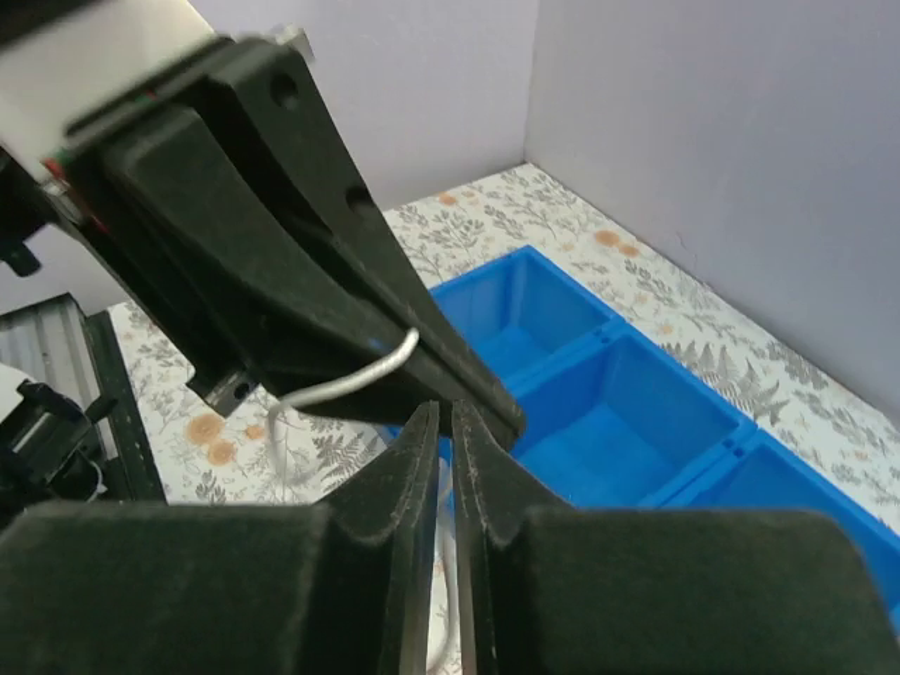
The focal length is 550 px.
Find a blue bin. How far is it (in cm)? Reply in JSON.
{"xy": [626, 428], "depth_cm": 59.3}
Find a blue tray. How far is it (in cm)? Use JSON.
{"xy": [761, 474], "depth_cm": 46.9}
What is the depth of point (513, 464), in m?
0.098
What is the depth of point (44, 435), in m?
0.439
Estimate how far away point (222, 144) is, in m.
0.143
